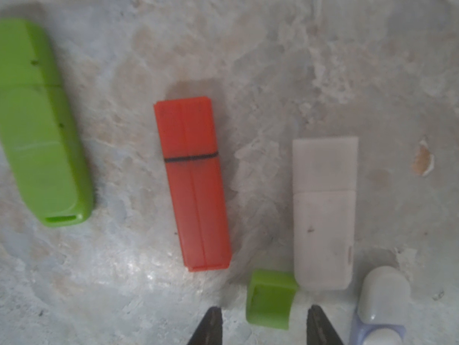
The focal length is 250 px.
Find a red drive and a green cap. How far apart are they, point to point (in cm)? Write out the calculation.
Red drive: at (192, 183), depth ≈ 8.4 cm
Green cap: at (270, 299), depth ≈ 9.4 cm
Offset in the image plane ≈ 4.8 cm
Depth offset = 9.4 - 8.4 = 1.0 cm
Straight-line distance = sqrt(offset in the image plane^2 + depth offset^2) = sqrt(4.8^2 + 1.0^2) = 4.9 cm
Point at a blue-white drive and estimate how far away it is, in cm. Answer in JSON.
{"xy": [380, 325], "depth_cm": 9.9}
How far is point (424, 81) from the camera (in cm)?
8.4
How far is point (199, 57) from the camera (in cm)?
8.1
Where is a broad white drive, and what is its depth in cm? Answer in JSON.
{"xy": [324, 213], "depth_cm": 8.7}
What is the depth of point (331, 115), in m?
0.09
